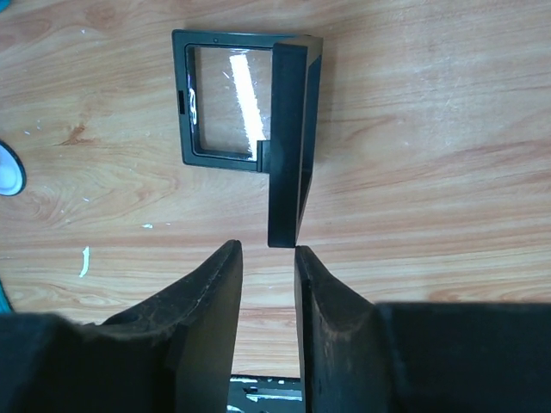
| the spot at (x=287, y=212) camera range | 136 millimetres |
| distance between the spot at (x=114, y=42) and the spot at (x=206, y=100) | 57 millimetres |
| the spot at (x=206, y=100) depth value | 199 millimetres |
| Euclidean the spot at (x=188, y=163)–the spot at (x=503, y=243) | 178 millimetres |
